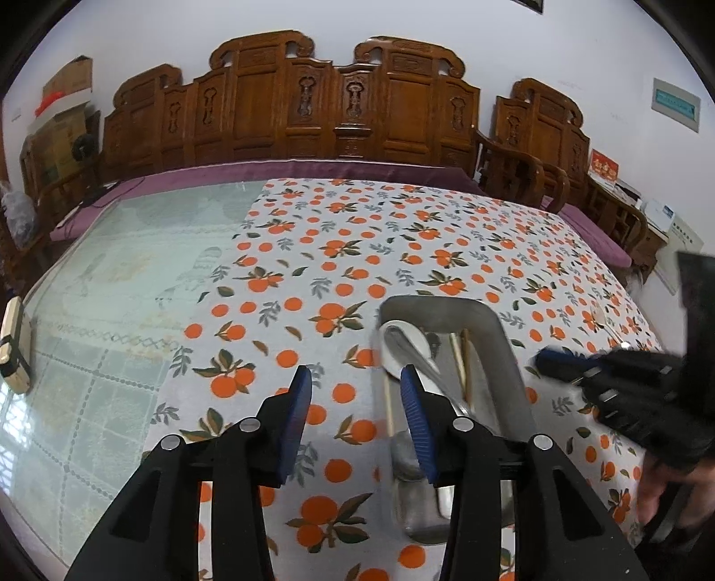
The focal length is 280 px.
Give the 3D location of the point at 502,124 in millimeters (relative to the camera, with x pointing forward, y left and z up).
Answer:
(1019, -735, 907)

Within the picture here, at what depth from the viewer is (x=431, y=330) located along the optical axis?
0.938ft

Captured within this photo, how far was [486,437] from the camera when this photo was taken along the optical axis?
0.079 metres

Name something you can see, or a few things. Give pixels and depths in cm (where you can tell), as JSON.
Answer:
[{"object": "metal tray", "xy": [502, 352], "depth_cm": 23.1}, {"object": "glass-topped table", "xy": [103, 313]}, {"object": "white ladle", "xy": [418, 340], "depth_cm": 25.5}, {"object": "orange-print cloth", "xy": [358, 250], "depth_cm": 39.6}, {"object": "small wooden block", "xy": [13, 344]}]

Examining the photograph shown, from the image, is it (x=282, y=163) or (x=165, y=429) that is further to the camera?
(x=282, y=163)

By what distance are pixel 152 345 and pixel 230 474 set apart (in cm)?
28.4

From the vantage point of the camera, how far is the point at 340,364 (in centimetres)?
26.0

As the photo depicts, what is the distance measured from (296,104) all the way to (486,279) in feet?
3.772

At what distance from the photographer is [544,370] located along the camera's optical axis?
157 mm

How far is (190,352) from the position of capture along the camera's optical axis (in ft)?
0.815

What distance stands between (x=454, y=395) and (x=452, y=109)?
1306 mm

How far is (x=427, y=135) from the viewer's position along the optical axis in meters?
1.066

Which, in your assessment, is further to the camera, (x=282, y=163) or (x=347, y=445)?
(x=282, y=163)

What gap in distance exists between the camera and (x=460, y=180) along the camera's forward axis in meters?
1.036

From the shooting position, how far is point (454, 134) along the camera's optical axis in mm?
1059

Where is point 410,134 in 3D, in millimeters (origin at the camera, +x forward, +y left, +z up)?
(1066, -241, 772)

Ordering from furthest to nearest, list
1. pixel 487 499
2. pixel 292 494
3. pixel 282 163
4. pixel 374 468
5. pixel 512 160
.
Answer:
1. pixel 282 163
2. pixel 512 160
3. pixel 374 468
4. pixel 292 494
5. pixel 487 499

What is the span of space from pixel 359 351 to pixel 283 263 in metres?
0.172
